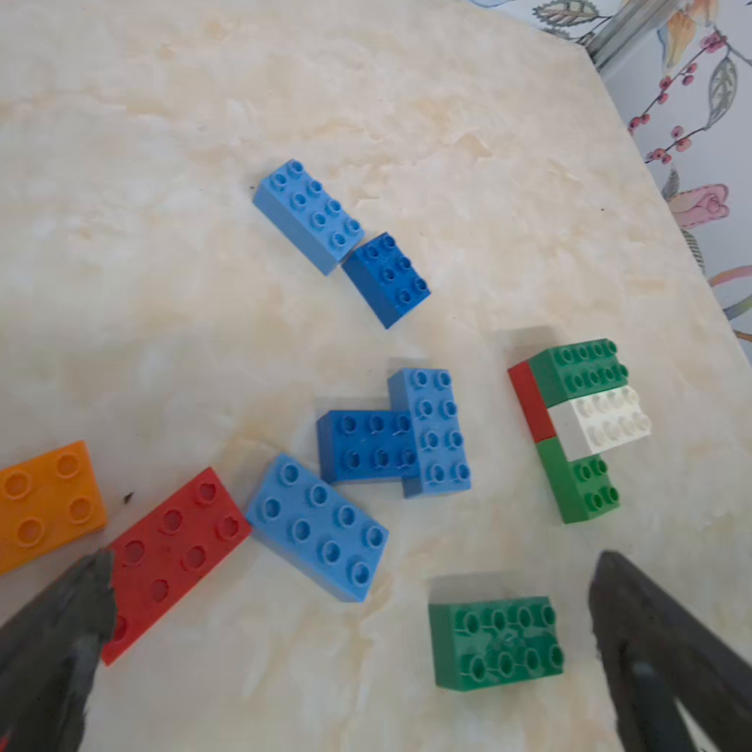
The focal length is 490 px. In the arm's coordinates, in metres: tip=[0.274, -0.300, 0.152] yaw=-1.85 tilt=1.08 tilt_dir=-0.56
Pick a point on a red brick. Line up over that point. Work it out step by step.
Red brick: pixel (175, 561)
Spot straight below the gripper: (200, 603)
Gap right in the image ≈ -0.016 m
Gap up in the image ≈ 0.012 m
Image right, in the arm's axes = (cos(yaw), sin(yaw)) = (cos(-1.85), sin(-1.85)) = (-0.276, -0.961)
Image up, in the arm's axes = (-sin(yaw), cos(yaw)) = (0.961, -0.276)
Move = gap right × image right + gap up × image up = -0.016 × (-0.276, -0.961) + 0.012 × (0.961, -0.276) = (0.016, 0.012) m
Target = tip + move = (0.274, -0.300) + (0.016, 0.012) = (0.290, -0.288) m
Distance to move = √(0.016² + 0.012²) = 0.02000 m
Lined up before moving (within 0.02 m)? 0.02000 ≥ 0.02, so no
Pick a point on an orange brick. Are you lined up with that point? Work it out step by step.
Orange brick: pixel (19, 515)
Spot straight below the gripper: (200, 603)
Gap right in the image ≈ -0.069 m
Gap up in the image ≈ 0.024 m
Image right, in the arm's axes = (cos(yaw), sin(yaw)) = (cos(-1.85), sin(-1.85)) = (-0.276, -0.961)
Image up, in the arm's axes = (-sin(yaw), cos(yaw)) = (0.961, -0.276)
Move = gap right × image right + gap up × image up = -0.069 × (-0.276, -0.961) + 0.024 × (0.961, -0.276) = (0.042, 0.060) m
Target = tip + move = (0.274, -0.300) + (0.042, 0.060) = (0.316, -0.240) m
Distance to move = √(0.042² + 0.060²) = 0.073 m
Lined up (within 0.02 m)? 0.073 ≥ 0.02, so no
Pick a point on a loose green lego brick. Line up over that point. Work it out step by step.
Loose green lego brick: pixel (498, 643)
Spot straight below the gripper: (200, 603)
Gap right in the image ≈ 0.133 m
Gap up in the image ≈ -0.014 m
Image right, in the arm's axes = (cos(yaw), sin(yaw)) = (cos(-1.85), sin(-1.85)) = (-0.276, -0.961)
Image up, in the arm's axes = (-sin(yaw), cos(yaw)) = (0.961, -0.276)
Move = gap right × image right + gap up × image up = 0.133 × (-0.276, -0.961) + (-0.014) × (0.961, -0.276) = (-0.050, -0.124) m
Target = tip + move = (0.274, -0.300) + (-0.050, -0.124) = (0.224, -0.424) m
Distance to move = √((-0.050)² + (-0.124)²) = 0.134 m
Lined up before moving (within 0.02 m)? 0.134 ≥ 0.02, so no
